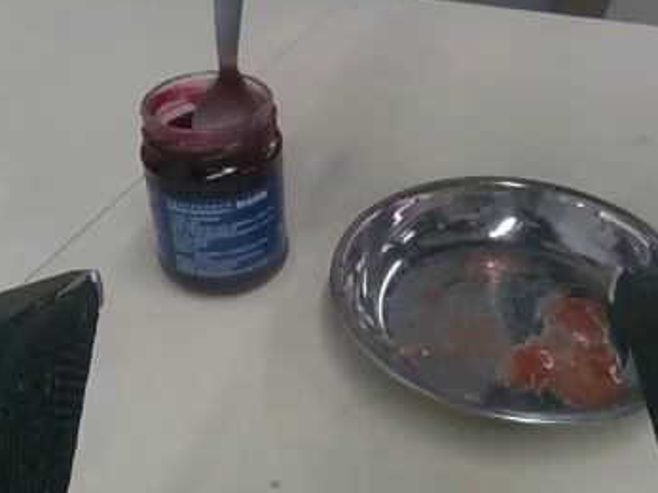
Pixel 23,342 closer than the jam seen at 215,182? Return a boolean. True
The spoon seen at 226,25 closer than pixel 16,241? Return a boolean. True
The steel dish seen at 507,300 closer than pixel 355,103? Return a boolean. True
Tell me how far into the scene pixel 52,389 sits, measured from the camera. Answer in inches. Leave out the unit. 3.2
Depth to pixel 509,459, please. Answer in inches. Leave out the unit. 9.8
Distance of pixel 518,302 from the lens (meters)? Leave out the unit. 0.306
